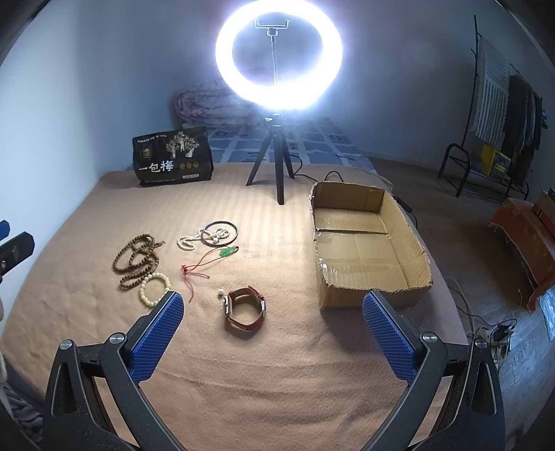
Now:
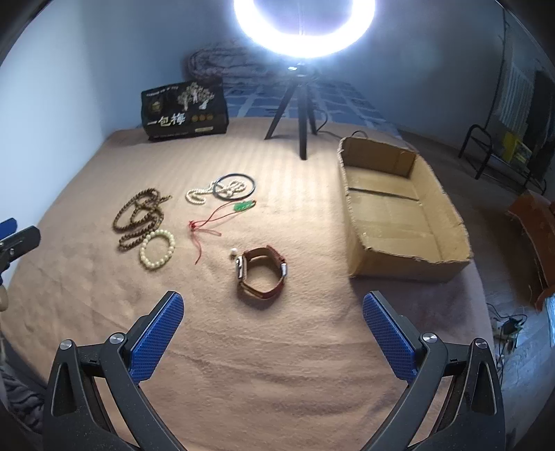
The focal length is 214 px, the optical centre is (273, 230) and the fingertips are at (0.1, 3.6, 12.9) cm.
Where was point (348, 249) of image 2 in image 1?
[318, 286]
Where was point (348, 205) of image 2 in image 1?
[315, 249]
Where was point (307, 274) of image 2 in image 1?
[283, 308]
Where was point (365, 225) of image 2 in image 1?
[335, 263]
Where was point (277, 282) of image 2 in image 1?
[258, 316]
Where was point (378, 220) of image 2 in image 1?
[347, 257]
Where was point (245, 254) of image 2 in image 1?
[230, 294]
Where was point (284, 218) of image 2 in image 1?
[263, 261]
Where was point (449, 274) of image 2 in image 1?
[414, 298]
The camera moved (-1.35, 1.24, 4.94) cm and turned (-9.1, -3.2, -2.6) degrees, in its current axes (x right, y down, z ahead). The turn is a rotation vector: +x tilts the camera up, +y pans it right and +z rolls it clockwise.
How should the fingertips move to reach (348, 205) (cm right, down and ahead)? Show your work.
In image 1: (315, 249)
Lens distortion: too large to triangulate
Depth ≈ 23.1 cm
Right of the camera ≈ 8.6 cm
Down from the camera ≈ -2.9 cm
Offset = (right, down, depth) − fingertips = (8.6, -2.9, 23.1) − (0.1, 3.6, 12.9) = (8.5, -6.5, 10.2) cm
Would closing now pinch that exact spot? no
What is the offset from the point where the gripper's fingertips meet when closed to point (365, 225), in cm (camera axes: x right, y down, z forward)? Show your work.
In image 1: (335, 263)
Lens distortion: too large to triangulate
Depth ≈ 28.6 cm
Right of the camera ≈ 13.2 cm
Down from the camera ≈ -0.7 cm
Offset = (right, down, depth) − fingertips = (13.2, -0.7, 28.6) − (0.1, 3.6, 12.9) = (13.1, -4.3, 15.7) cm
Would closing now pinch that exact spot? no
